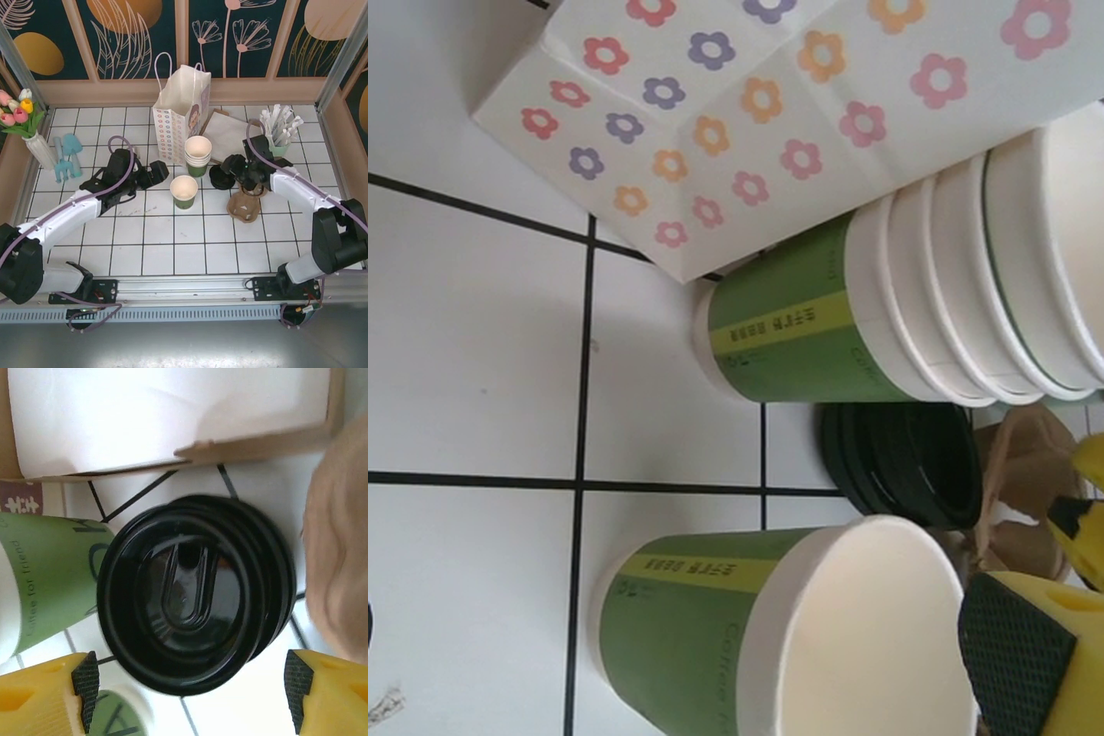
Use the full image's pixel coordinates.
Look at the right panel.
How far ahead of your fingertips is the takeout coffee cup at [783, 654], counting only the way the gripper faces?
Approximately 3 cm
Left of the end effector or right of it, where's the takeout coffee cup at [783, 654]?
Right
